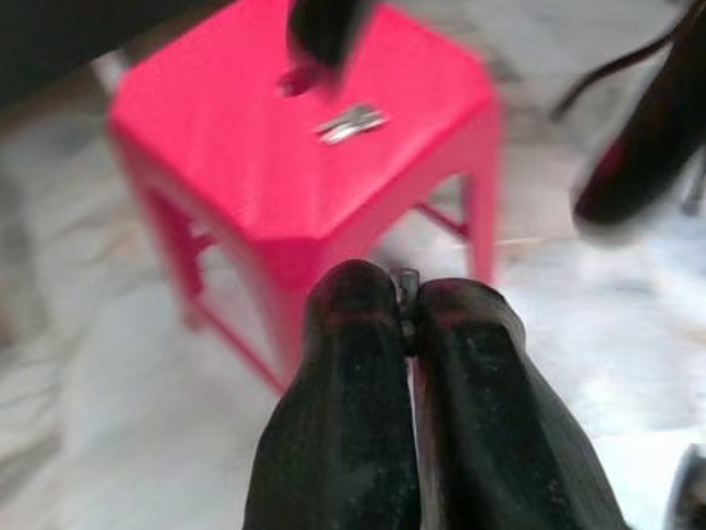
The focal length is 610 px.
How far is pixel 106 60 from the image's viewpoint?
0.95m

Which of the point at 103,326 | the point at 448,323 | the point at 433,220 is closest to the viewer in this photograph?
the point at 448,323

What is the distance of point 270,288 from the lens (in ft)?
1.48

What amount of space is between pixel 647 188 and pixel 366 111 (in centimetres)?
38.1

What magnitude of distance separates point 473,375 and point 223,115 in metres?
0.46

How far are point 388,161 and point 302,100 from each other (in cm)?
9.6

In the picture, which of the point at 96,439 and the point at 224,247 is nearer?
the point at 224,247

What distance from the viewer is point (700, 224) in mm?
909

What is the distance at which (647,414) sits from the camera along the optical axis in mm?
775

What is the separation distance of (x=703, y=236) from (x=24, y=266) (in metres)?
1.05

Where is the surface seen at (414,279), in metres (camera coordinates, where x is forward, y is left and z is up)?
(0.107, -0.011, -0.003)

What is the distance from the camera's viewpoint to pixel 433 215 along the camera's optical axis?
2.560ft

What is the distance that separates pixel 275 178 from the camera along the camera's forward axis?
0.46m

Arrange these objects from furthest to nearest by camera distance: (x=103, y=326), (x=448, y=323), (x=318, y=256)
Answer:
(x=103, y=326)
(x=318, y=256)
(x=448, y=323)

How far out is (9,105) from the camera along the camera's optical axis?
0.84m

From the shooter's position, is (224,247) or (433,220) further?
(433,220)

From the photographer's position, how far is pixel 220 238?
1.553 ft

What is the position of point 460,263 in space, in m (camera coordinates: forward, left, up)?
(0.894, -0.159, 0.001)

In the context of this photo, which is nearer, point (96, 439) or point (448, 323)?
point (448, 323)

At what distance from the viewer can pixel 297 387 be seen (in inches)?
2.85

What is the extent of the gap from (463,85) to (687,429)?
56.7 centimetres

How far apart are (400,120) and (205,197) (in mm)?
162

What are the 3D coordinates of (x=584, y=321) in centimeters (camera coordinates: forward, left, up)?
(84.3, -32.5, -8.0)
